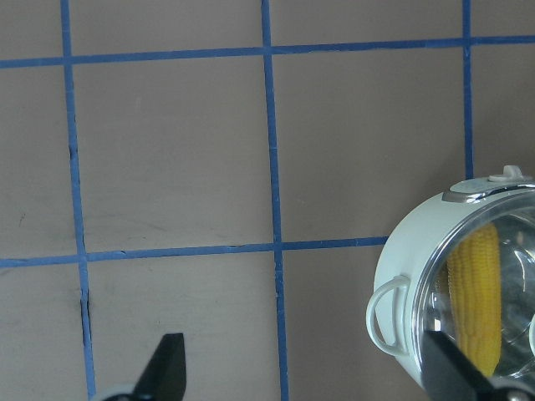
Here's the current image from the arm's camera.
Where is the corn left-right relative to the gripper fingers, and how far?
It's 0.195 m right.

From the fingertips, how far forward (along the gripper axis) is the corn?
Close to 0.226 m.

